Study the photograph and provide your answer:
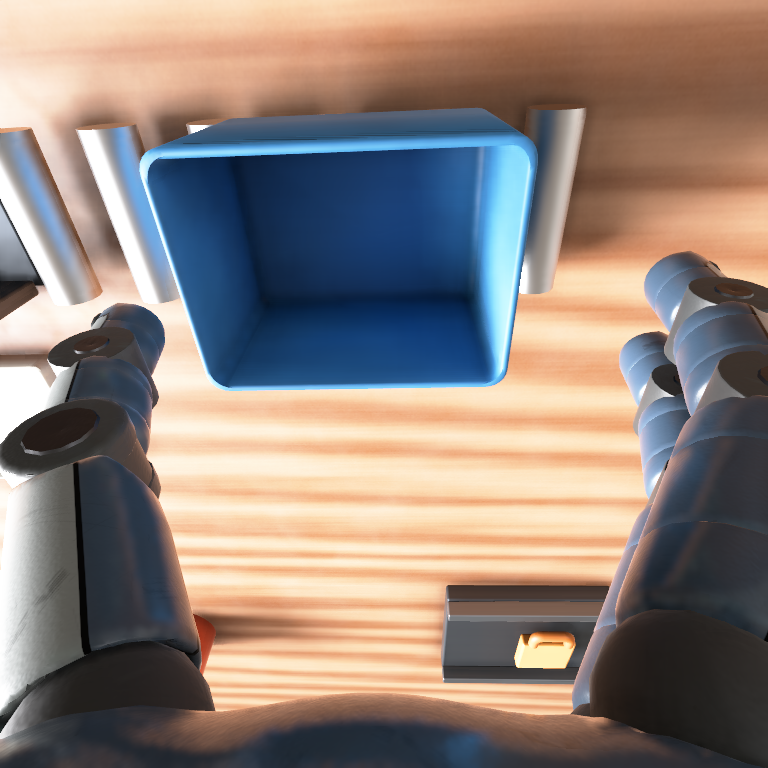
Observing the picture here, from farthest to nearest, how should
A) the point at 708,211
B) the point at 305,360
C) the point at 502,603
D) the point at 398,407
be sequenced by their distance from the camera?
the point at 502,603 > the point at 398,407 > the point at 708,211 > the point at 305,360

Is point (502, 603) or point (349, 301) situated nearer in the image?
point (349, 301)

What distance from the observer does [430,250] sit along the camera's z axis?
227 mm

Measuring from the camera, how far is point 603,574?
1.511 feet

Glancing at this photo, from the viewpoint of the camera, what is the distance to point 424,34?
8.20 inches

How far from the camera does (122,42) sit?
0.213m

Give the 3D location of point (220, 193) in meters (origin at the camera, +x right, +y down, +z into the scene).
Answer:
(-0.069, -0.081, 0.192)

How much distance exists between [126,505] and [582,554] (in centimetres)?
46.4

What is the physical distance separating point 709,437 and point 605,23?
22.9cm

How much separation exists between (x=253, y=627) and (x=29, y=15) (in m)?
0.573

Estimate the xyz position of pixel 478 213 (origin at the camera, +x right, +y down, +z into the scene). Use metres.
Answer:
(0.045, -0.081, 0.214)

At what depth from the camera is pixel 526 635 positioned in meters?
0.485

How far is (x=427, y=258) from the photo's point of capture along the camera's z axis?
0.230 metres

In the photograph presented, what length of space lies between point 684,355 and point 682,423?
1.7 cm

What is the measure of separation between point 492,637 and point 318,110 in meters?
0.529

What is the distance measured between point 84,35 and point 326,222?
0.462ft

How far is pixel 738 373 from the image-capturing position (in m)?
0.069

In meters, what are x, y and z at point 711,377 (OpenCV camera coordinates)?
(0.052, -0.001, 0.073)

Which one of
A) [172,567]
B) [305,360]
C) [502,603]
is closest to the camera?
[172,567]

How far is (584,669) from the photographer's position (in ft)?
0.207

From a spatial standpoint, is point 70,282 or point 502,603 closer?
point 70,282

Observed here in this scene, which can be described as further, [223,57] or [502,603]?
[502,603]

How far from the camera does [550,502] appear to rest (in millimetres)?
398
